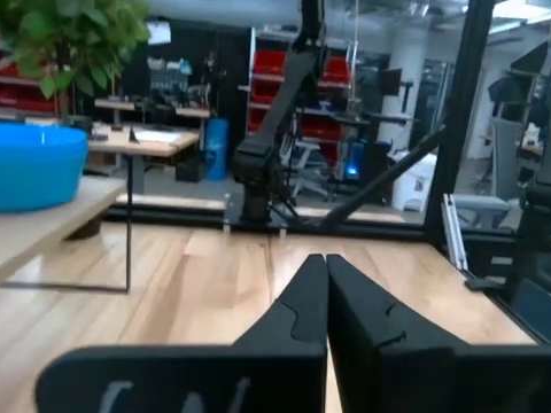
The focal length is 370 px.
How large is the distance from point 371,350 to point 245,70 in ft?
16.539

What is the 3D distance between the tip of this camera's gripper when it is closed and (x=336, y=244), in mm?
616

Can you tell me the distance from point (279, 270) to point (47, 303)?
311mm

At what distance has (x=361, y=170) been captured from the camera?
4673 mm

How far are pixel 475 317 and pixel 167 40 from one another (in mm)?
5056

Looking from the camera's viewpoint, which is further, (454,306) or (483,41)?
(483,41)

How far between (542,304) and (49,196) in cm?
142.6

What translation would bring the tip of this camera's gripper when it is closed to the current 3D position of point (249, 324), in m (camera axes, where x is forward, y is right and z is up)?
(0.337, -0.046, -0.121)

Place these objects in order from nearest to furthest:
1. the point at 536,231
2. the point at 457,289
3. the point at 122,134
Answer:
the point at 457,289 < the point at 536,231 < the point at 122,134

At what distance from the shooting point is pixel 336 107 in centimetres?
479.8

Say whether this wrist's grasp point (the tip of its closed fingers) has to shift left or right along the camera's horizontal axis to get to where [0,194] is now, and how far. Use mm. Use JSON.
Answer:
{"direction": "left", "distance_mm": 232}

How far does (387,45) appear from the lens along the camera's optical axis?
4.554 m

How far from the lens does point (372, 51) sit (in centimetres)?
463.0

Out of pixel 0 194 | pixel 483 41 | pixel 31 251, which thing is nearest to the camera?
pixel 31 251

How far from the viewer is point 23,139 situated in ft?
1.264

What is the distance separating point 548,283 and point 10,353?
1644mm

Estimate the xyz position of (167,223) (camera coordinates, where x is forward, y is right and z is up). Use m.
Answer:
(0.740, -0.212, -0.033)

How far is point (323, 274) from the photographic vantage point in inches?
3.45

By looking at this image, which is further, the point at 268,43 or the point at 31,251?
the point at 268,43

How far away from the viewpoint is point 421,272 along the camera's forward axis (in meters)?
0.627

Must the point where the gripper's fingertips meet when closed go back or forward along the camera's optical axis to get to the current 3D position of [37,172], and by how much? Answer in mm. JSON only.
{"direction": "forward", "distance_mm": 199}

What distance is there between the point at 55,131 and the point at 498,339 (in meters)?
0.570

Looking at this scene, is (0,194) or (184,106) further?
(184,106)

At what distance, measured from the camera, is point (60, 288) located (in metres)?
0.485

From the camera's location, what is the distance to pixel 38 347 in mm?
380

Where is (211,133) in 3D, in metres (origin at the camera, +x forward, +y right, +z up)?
(4.755, -0.801, 0.920)

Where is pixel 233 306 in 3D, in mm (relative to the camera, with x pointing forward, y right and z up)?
(478, -53, -129)
